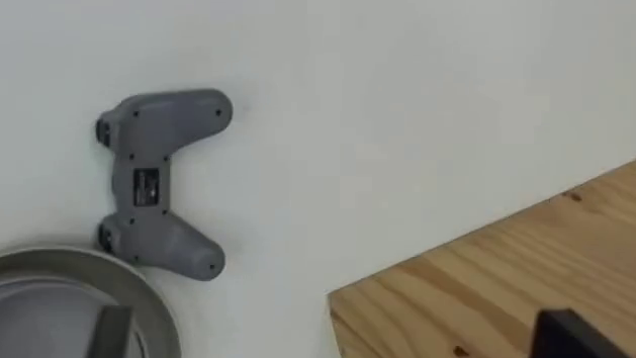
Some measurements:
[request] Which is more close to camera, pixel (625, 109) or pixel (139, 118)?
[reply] The closer one is pixel (139, 118).
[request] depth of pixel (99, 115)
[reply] 53.6 cm or so.
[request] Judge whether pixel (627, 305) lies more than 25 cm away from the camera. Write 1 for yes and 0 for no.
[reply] 1
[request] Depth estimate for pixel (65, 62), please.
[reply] About 51.5 cm from the camera.
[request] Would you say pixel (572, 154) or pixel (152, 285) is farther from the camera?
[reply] That's pixel (572, 154).
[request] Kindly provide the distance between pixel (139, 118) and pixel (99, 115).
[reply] Just about 4.1 cm.
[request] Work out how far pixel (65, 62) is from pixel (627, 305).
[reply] Estimated: 43.2 cm.
